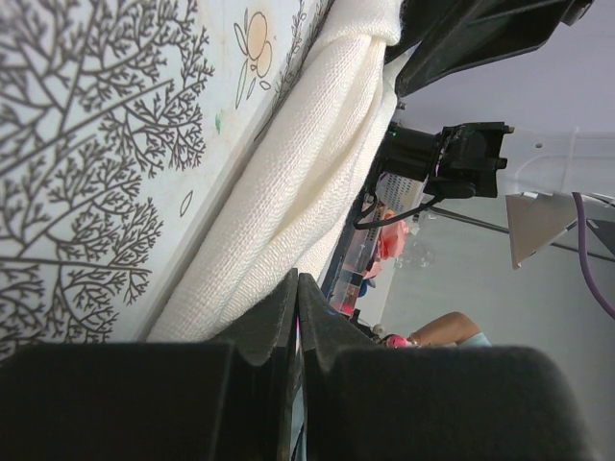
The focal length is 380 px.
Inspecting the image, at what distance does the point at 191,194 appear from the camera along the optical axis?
7.7 cm

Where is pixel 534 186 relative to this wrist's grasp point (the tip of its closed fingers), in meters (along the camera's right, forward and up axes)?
(0.263, 0.266, 0.070)

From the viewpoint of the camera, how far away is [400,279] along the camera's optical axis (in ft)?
8.622

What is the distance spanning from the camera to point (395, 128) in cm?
48.0

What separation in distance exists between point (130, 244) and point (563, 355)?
10.069ft

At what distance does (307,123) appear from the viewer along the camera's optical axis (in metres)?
0.102

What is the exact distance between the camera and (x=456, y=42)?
0.514ft

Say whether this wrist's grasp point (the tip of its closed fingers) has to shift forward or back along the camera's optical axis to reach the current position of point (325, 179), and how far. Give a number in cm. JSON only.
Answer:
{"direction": "back", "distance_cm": 3.4}

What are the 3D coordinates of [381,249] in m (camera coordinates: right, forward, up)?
(0.267, 1.227, -0.050)

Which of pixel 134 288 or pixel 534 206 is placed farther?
pixel 534 206

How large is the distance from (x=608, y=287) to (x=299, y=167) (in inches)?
138.08

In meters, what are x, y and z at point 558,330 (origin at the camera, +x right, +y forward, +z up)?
(1.722, 2.477, -0.644)

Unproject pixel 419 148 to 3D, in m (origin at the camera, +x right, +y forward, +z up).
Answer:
(0.149, 0.467, 0.106)

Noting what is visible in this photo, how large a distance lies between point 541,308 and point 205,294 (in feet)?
9.772

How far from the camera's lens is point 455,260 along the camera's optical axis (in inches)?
104.45

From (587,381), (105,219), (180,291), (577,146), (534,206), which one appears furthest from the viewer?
(587,381)

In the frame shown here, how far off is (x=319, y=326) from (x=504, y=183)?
41.3 centimetres

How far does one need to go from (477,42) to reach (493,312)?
8.982 ft

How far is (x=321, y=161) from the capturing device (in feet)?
0.369

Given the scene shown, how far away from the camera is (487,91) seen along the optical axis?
2.222 ft

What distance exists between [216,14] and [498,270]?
2.910 meters

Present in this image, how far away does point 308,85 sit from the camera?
0.349 feet

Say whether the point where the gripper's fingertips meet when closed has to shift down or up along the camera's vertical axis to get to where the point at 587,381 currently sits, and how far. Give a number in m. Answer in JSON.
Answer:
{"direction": "down", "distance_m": 0.938}

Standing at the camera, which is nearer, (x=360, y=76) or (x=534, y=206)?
(x=360, y=76)

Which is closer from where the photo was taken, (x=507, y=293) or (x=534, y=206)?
(x=534, y=206)

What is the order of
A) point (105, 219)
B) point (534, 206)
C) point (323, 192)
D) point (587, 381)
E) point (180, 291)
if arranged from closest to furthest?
1. point (105, 219)
2. point (180, 291)
3. point (323, 192)
4. point (534, 206)
5. point (587, 381)

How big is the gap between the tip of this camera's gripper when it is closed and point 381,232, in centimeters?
108.4
